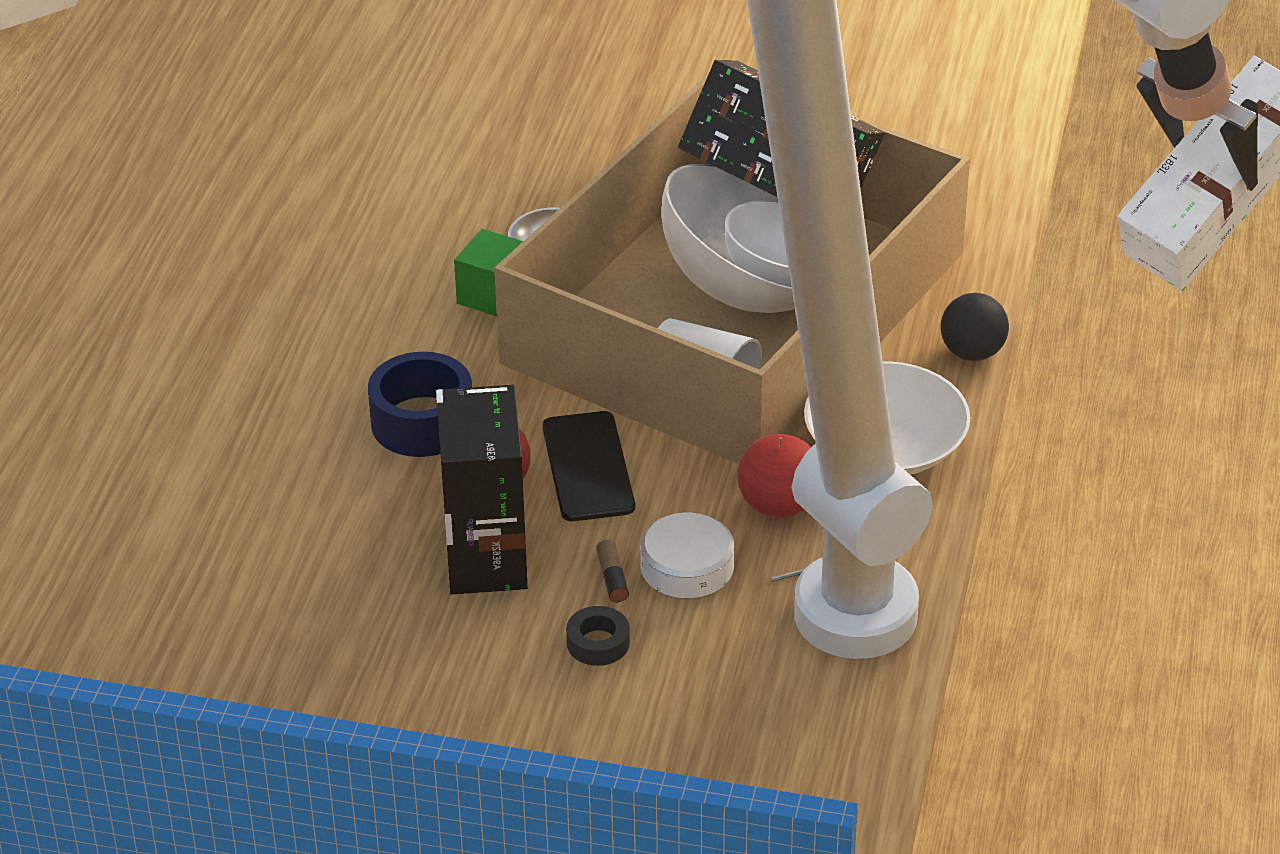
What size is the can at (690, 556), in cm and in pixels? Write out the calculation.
Actual size ≈ 8.4 cm
Edge pixels: (640, 556), (733, 556)
Apparent size = 733 - 640 = 93 px
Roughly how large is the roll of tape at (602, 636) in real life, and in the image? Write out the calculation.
Actual size ≈ 5.6 cm
Edge pixels: (566, 636), (629, 636)
Apparent size = 629 - 566 = 63 px
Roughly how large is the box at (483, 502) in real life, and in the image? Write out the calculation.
Actual size ≈ 18.7 cm
Edge pixels: (476, 387), (490, 591)
Apparent size = √((490 - 476)² + (591 - 387)²) = 204 px
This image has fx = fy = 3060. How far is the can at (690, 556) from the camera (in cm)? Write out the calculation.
Depth = focal length · actual size / apparent size = 3060 · 8.4 / 93 = 276.4 cm
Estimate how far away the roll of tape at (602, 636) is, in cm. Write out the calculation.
Depth = focal length · actual size / apparent size = 3060 · 5.6 / 63 = 272.0 cm
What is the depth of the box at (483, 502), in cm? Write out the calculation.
Depth = focal length · actual size / apparent size = 3060 · 18.7 / 204 = 280.5 cm
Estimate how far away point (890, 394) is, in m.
2.943
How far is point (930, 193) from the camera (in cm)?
301.3
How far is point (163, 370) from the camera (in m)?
3.006
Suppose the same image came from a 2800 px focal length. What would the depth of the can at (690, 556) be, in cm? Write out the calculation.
Depth = focal length · actual size / apparent size = 2800 · 8.4 / 93 = 252.9 cm
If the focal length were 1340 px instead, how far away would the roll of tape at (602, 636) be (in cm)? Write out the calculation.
Depth = focal length · actual size / apparent size = 1340 · 5.6 / 63 = 119.1 cm
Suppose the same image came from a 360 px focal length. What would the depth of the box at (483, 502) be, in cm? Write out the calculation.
Depth = focal length · actual size / apparent size = 360 · 18.7 / 204 = 33.0 cm
